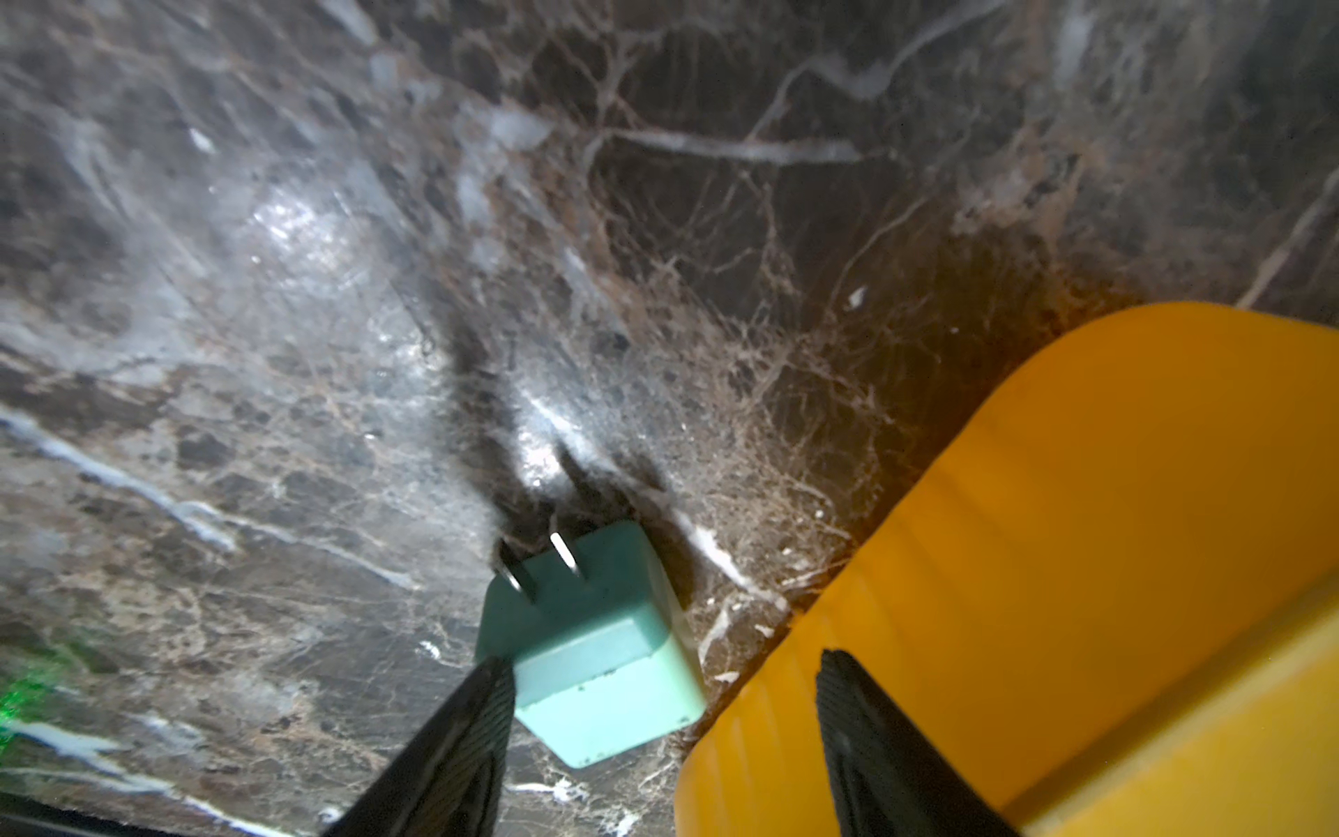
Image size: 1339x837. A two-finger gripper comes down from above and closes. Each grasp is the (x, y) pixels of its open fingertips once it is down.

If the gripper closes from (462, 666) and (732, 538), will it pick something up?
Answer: Yes

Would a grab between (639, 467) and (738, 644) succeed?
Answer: No

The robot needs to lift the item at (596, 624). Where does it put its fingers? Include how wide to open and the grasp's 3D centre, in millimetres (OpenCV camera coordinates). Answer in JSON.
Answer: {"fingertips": [[487, 654], [711, 565]], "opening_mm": 61, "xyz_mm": [-15, 48, 119]}

